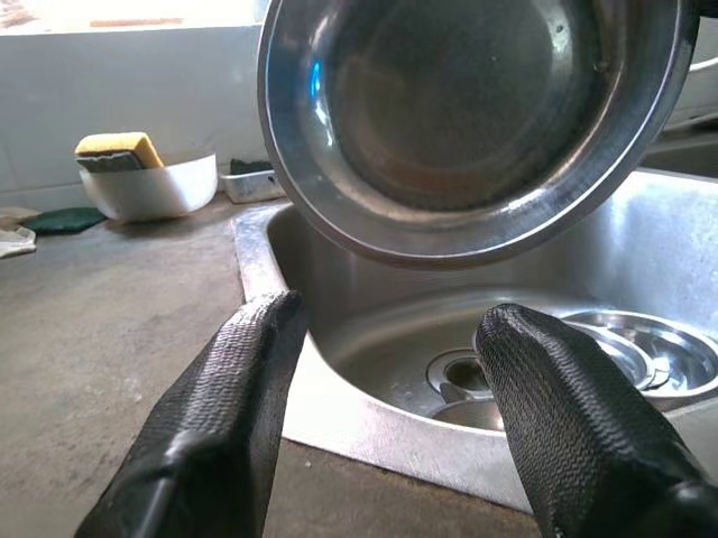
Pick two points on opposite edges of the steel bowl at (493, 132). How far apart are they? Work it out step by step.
Physical span ≈ 17.6 cm
Edge pixels: (264, 132), (657, 132)
Span in pixels = 657 − 264 = 393 px
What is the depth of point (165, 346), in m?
0.23
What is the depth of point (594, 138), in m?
0.20
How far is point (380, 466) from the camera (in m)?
0.14
